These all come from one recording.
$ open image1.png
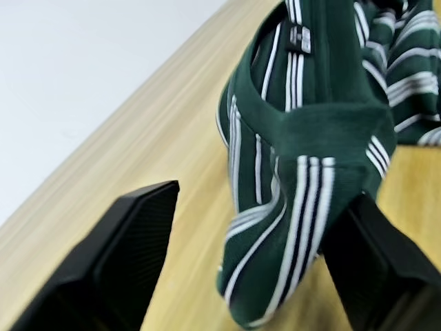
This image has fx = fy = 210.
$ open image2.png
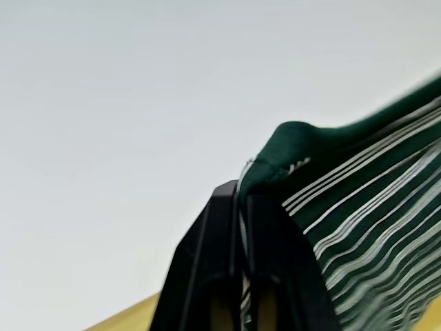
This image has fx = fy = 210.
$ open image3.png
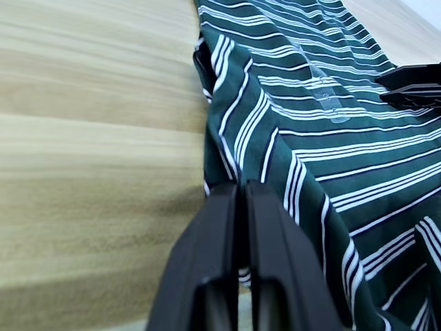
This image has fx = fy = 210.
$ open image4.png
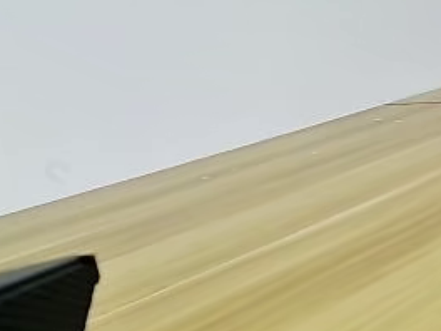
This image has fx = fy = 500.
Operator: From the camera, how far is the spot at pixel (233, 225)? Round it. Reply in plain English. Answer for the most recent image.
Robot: 50 cm from the camera.
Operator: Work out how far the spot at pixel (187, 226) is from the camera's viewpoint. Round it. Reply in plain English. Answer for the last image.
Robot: Maybe 52 cm.
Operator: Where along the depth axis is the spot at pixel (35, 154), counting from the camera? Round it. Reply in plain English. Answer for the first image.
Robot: Approximately 55 cm.
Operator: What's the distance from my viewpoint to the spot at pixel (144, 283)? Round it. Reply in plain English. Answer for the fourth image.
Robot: Looks like 40 cm.
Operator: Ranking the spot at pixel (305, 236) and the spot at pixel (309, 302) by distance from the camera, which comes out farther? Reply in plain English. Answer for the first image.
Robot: The spot at pixel (309, 302) is more distant.
